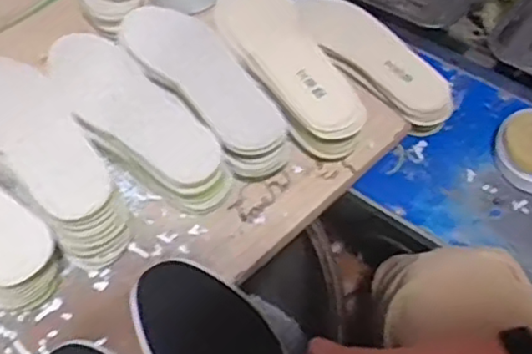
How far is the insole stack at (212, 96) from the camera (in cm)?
73.2
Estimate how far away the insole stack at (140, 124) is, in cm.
70.3
